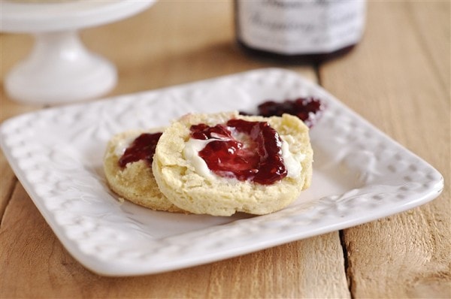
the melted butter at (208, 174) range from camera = 16.8 inches
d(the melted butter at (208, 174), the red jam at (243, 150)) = 0.9 inches
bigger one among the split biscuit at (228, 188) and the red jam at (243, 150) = the split biscuit
